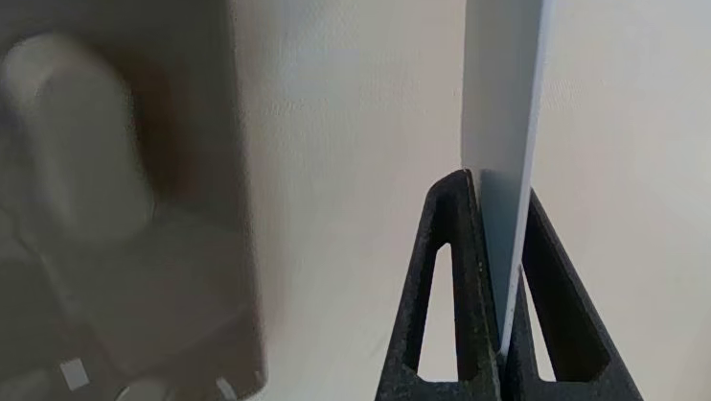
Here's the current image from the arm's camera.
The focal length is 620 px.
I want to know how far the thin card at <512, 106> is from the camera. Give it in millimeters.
approx. 102 mm
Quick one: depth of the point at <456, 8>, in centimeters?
approx. 22.1 cm
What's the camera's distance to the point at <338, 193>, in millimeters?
approx. 226 mm
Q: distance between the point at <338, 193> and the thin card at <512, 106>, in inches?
approx. 5.0 in
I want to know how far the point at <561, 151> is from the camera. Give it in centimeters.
approx. 30.4 cm
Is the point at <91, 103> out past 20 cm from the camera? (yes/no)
no
